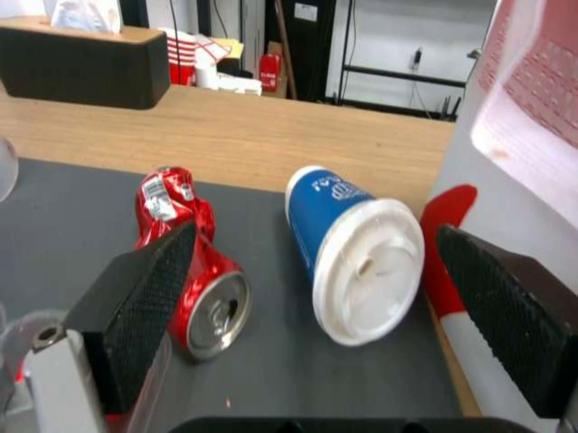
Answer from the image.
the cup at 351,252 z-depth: 7.4 in.
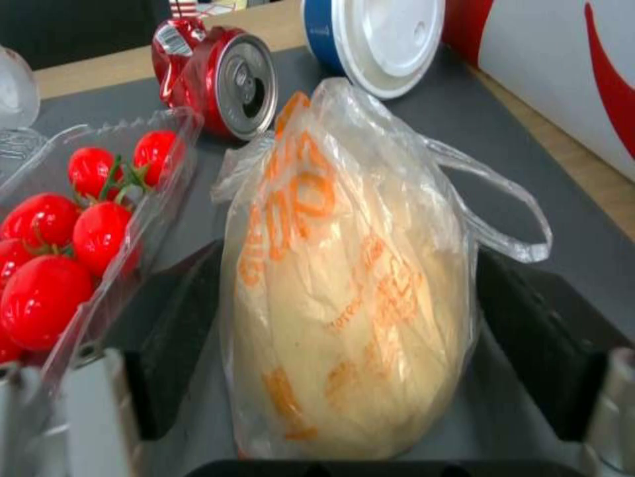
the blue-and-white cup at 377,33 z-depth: 8.5 in.
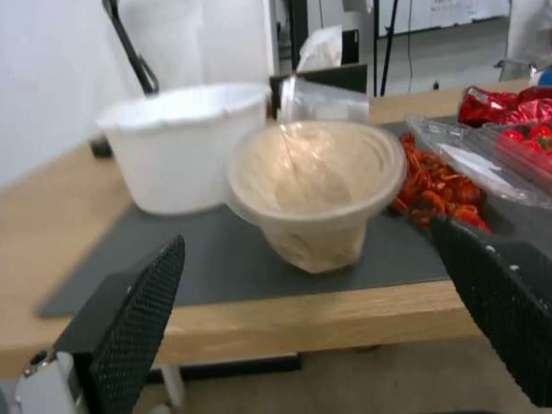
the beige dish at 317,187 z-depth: 12.3 in.
